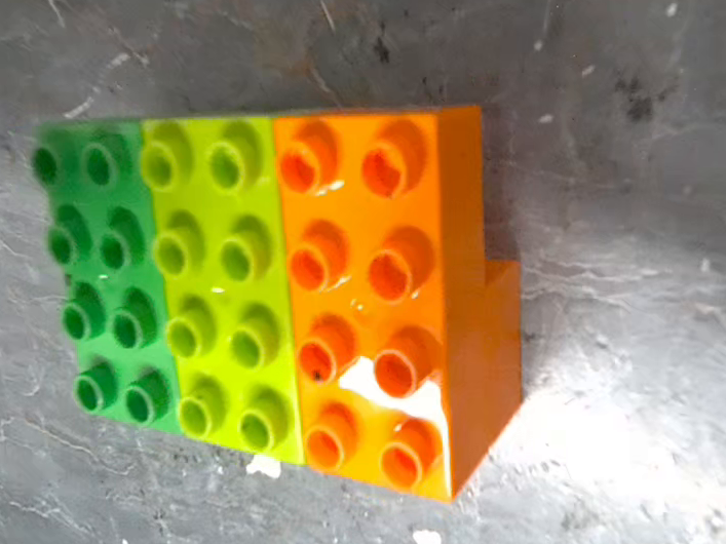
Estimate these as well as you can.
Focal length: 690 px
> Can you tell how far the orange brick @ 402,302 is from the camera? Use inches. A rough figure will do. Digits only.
4
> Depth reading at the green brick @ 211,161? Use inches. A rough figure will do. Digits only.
5
